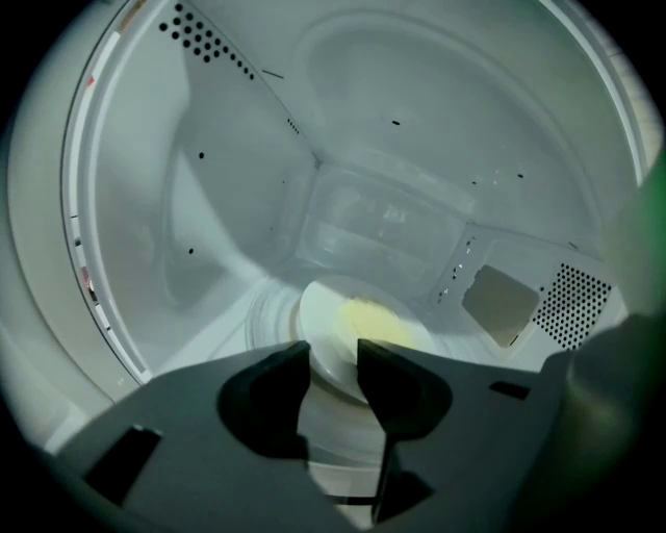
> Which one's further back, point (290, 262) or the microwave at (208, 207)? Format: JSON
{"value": "point (290, 262)"}
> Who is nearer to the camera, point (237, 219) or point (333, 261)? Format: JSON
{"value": "point (237, 219)"}
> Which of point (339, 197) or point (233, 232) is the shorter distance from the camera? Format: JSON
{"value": "point (233, 232)"}
